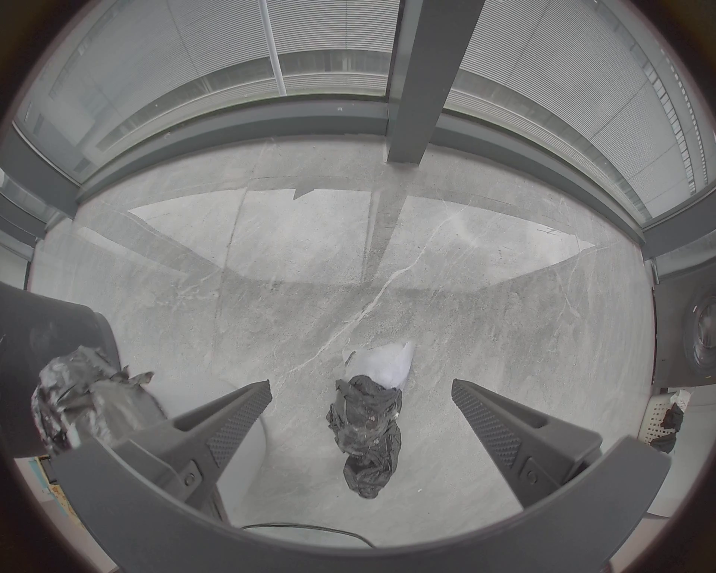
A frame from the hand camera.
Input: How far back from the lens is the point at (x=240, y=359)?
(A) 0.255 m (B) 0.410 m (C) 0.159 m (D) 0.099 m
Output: A
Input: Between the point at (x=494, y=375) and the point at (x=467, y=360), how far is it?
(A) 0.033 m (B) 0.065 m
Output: B
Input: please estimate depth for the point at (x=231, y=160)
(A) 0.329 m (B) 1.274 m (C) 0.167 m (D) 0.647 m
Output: A
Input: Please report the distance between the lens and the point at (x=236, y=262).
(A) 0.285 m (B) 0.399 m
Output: A
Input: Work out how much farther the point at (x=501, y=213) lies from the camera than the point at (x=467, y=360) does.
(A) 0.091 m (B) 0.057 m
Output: B
